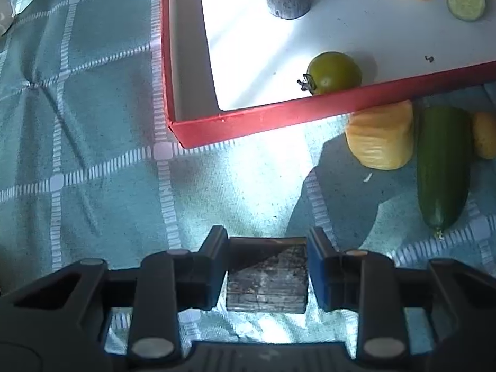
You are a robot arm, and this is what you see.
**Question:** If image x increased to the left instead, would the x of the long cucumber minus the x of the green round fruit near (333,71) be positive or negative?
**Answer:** Negative.

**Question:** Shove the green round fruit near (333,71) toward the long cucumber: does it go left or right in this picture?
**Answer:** Right.

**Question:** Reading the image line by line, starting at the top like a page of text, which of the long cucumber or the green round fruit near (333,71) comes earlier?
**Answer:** The green round fruit.

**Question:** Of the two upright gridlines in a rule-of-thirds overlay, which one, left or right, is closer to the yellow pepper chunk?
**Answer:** Right.

